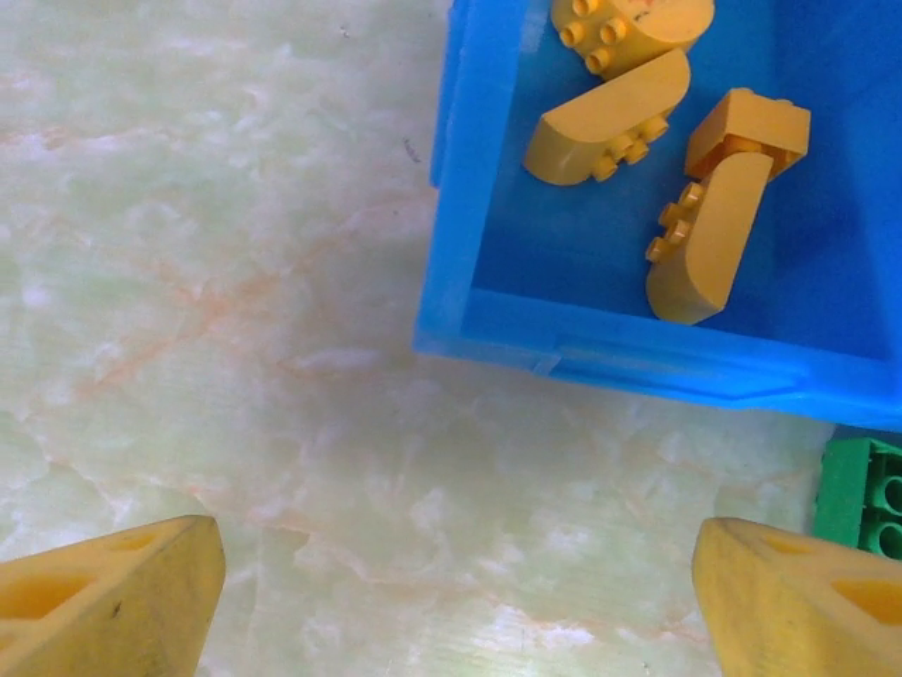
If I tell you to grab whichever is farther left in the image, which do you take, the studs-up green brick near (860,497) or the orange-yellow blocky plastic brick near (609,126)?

the orange-yellow blocky plastic brick

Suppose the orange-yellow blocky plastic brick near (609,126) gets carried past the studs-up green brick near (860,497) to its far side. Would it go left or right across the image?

right

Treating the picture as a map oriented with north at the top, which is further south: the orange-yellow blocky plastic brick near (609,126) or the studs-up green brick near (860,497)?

the studs-up green brick

